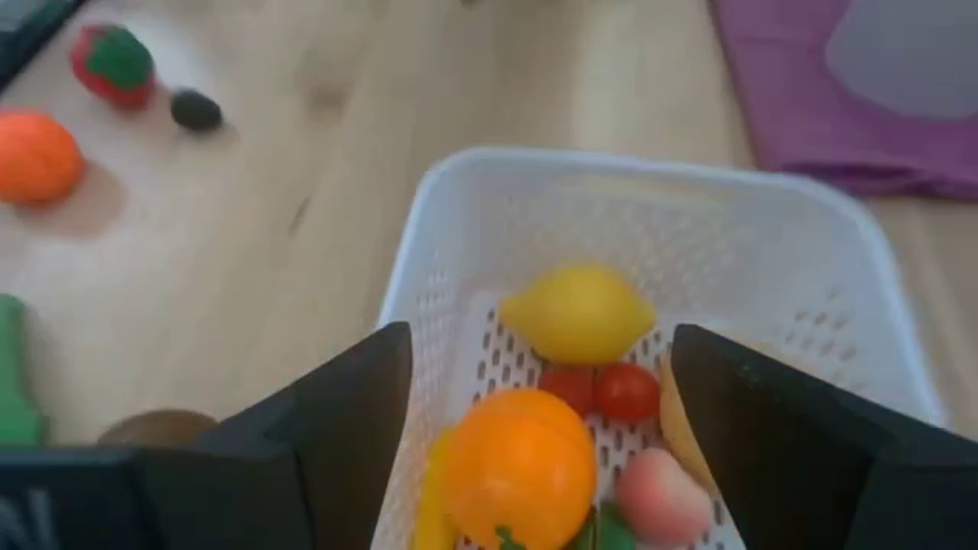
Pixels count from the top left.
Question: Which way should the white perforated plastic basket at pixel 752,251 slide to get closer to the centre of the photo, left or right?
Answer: left

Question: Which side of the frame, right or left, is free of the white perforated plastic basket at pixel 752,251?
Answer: left

